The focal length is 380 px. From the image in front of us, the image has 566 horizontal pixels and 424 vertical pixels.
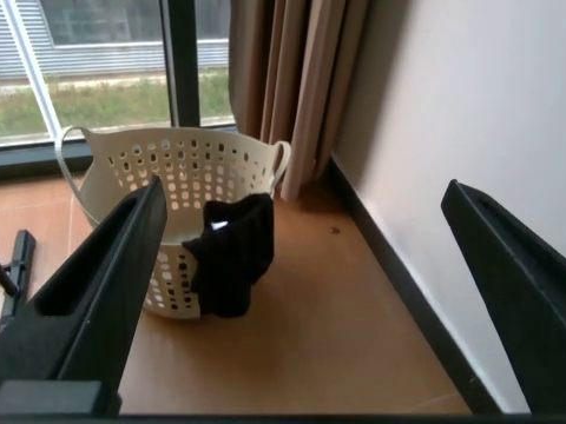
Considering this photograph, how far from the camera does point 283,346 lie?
885 millimetres

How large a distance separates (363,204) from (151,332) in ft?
2.25

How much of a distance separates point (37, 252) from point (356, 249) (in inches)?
34.47

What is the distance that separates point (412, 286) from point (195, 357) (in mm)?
576

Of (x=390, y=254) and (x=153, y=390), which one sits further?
(x=390, y=254)

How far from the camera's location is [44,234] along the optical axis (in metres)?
1.01

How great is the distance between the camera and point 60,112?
4.105 feet

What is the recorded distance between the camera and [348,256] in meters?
1.11

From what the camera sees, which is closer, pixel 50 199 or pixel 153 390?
pixel 153 390

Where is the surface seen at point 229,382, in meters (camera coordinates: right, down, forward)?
(-0.116, 0.368, 0.809)

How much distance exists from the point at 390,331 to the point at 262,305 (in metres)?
0.33

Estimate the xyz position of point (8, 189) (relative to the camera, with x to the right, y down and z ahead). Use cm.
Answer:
(-83.6, -7.0, 112.7)

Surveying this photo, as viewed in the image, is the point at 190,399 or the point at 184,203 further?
the point at 184,203

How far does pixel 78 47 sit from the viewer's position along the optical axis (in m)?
1.18

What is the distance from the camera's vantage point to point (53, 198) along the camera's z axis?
111.0 cm

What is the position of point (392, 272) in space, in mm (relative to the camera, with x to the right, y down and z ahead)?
(306, 172, 1069)

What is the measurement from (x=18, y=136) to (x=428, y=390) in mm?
1416

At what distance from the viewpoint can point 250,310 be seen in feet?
3.11

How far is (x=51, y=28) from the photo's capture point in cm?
112.7

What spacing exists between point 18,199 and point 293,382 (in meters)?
0.94

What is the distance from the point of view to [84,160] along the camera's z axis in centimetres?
126.3
